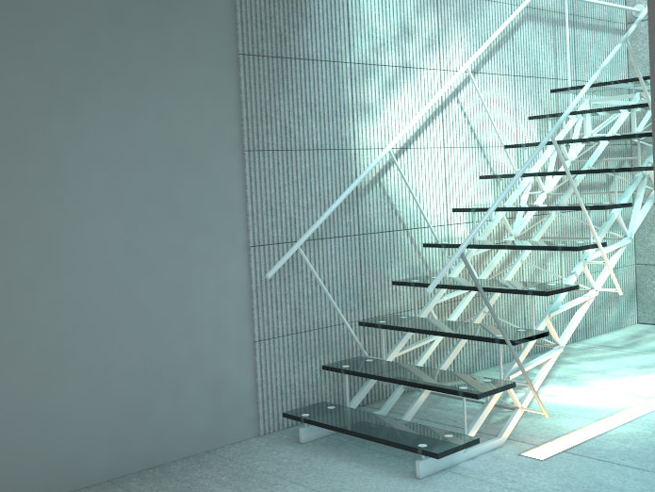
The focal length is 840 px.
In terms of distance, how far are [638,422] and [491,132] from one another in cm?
179

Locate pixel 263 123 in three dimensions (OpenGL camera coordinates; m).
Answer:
(-0.27, 0.52, -3.55)

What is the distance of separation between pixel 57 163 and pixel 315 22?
1415 mm

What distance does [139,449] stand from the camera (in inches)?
125

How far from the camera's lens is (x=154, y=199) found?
126 inches

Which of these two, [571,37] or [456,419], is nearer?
[456,419]

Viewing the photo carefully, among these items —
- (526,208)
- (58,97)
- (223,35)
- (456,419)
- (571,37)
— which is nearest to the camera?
(58,97)

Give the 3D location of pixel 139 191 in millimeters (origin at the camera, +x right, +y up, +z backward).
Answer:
(-720, 207, -3156)

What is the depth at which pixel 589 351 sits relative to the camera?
16.3 feet

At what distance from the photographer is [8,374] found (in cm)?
283

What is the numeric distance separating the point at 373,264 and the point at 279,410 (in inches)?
33.4

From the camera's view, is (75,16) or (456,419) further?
(456,419)

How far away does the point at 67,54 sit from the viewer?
2.94 m

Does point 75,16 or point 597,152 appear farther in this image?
point 597,152

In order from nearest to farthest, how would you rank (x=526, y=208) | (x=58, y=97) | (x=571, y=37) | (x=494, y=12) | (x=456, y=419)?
1. (x=58, y=97)
2. (x=456, y=419)
3. (x=526, y=208)
4. (x=494, y=12)
5. (x=571, y=37)

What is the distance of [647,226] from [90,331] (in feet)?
13.2

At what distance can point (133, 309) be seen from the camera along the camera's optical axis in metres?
3.15

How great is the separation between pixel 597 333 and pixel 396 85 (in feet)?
7.67

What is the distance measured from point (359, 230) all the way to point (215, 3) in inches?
49.1

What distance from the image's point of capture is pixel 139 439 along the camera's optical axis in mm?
3181

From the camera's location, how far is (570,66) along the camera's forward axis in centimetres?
519

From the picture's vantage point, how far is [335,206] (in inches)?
146

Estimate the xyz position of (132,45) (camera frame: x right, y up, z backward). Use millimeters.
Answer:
(-742, 761, -3123)
